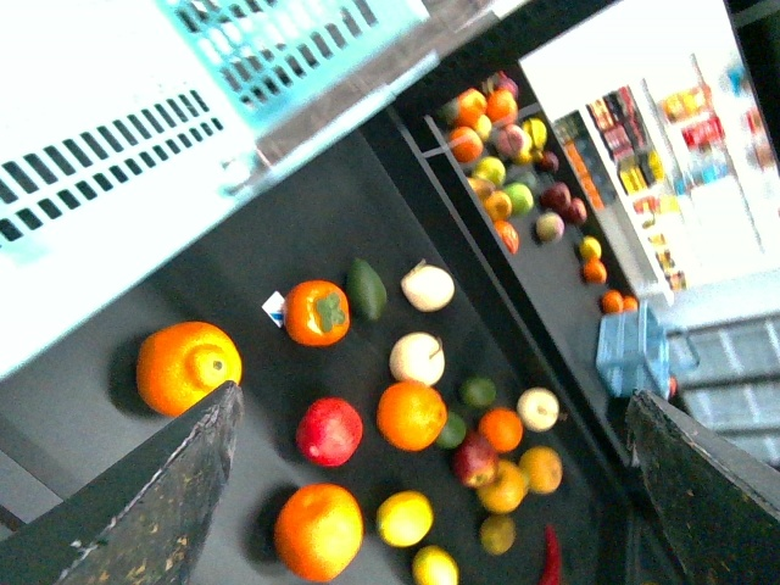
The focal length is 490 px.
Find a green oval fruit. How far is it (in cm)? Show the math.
Location: (367, 293)
Endpoints: (347, 280), (387, 300)
Size in the image = √((387 − 347)² + (300 − 280)²) = 45 px
Physical size ≈ 6.6 cm
Distance from the camera = focal length × physical size / size in the image = 490 × 6.6 / 45 = 71.9 cm
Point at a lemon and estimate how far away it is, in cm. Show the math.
Location: (405, 514)
Endpoints: (383, 539), (425, 497)
Size in the image = √((425 − 383)² + (539 − 497)²) = 59 px
Physical size ≈ 7.7 cm
Distance from the camera = focal length × physical size / size in the image = 490 × 7.7 / 59 = 63.9 cm
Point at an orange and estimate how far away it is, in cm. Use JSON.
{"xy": [188, 358], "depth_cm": 43.1}
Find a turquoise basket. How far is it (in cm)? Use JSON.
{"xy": [274, 54], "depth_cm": 40.0}
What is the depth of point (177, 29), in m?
0.405
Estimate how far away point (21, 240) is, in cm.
28.4
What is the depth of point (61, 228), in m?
0.303
